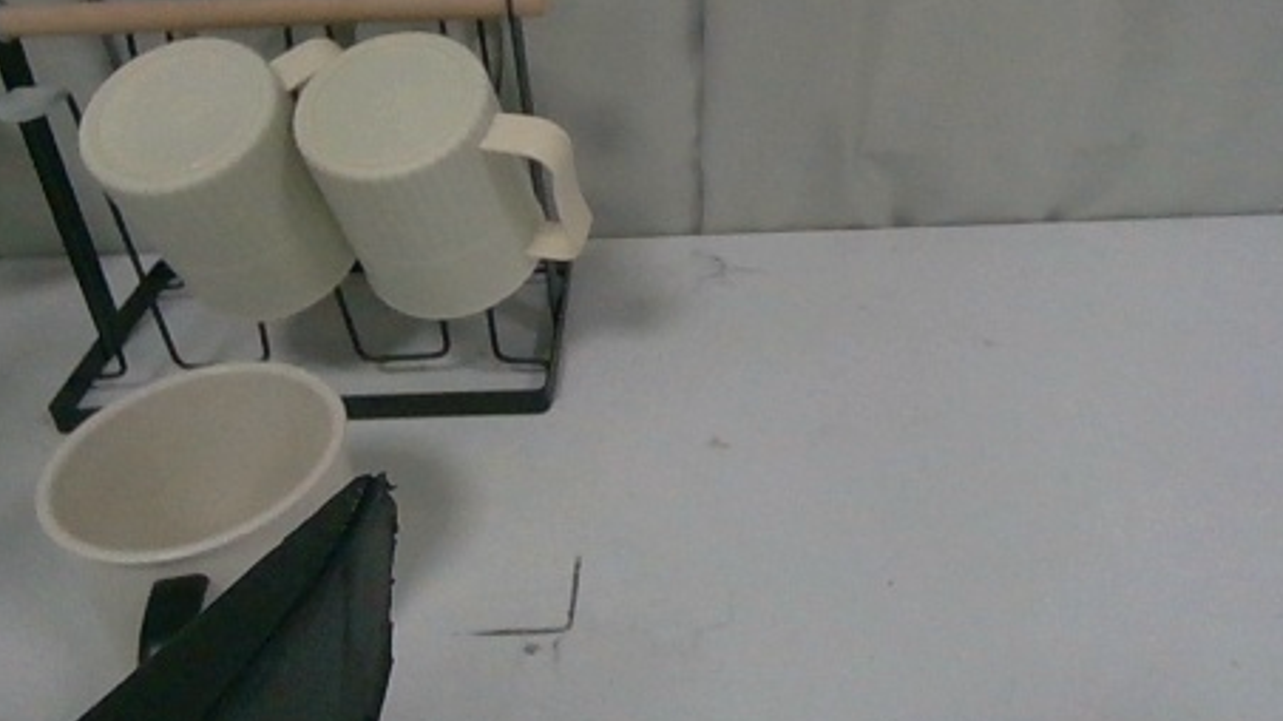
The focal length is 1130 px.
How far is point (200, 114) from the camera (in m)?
0.415
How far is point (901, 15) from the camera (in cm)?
54.8
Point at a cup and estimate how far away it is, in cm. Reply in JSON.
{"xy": [410, 143], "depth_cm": 41.0}
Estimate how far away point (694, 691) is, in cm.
38.3
